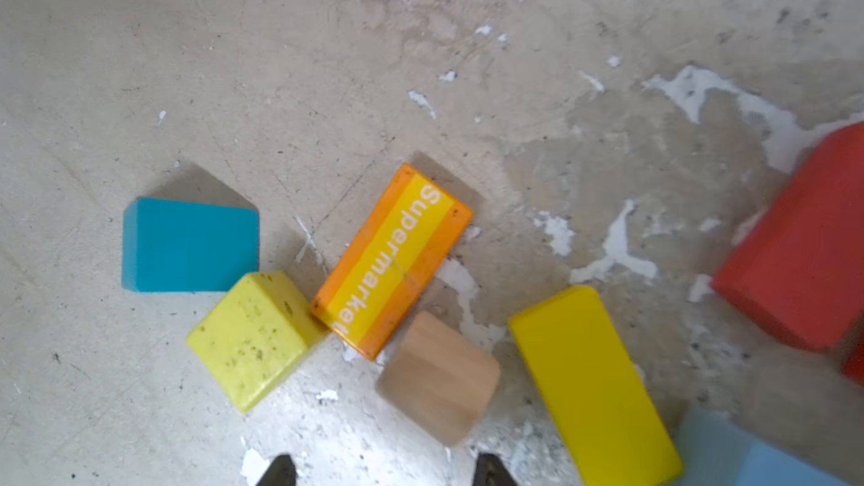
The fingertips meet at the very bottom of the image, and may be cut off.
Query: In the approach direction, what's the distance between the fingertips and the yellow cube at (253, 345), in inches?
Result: 1.6in from the fingertips.
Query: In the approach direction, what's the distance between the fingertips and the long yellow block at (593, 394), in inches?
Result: 1.3in from the fingertips.
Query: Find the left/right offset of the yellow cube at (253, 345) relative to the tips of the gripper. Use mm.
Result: Close to 39mm to the left.
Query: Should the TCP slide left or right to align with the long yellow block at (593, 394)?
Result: Looks like right.
